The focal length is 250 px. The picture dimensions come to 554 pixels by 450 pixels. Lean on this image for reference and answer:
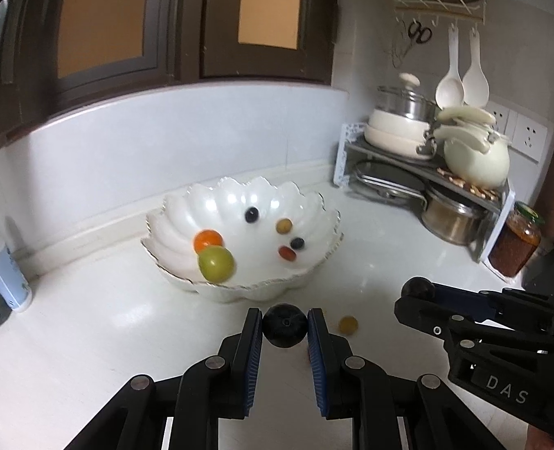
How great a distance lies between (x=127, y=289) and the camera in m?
0.313

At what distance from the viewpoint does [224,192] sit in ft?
1.511

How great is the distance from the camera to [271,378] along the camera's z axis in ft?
0.729

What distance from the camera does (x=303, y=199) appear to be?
435 millimetres

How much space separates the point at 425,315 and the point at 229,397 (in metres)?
0.116

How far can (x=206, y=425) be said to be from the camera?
0.149 ft

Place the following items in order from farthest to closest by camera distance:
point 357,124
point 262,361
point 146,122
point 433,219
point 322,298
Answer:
point 357,124 > point 433,219 > point 146,122 > point 322,298 > point 262,361

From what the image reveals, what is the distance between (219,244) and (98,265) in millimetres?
225

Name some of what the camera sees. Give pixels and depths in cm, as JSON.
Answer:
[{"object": "worktop", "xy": [82, 342], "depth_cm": 22.6}, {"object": "yellow fruit", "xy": [347, 324], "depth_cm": 26.6}, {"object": "orange fruit", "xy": [207, 239], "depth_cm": 35.3}, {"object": "dark round fruit", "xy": [284, 330], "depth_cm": 11.1}, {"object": "scalloped bowl", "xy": [172, 214], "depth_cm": 39.2}]

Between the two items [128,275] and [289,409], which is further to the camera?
[128,275]

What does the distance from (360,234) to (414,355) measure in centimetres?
25.7

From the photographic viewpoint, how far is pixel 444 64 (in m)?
0.383

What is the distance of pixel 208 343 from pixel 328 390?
0.750 ft

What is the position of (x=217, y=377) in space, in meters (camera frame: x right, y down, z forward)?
(-0.019, 0.047, 0.067)

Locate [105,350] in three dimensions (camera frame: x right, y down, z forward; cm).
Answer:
(-21.1, 14.5, 22.4)

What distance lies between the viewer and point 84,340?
0.749ft

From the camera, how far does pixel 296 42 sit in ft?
1.687

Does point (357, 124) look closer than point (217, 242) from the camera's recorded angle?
No
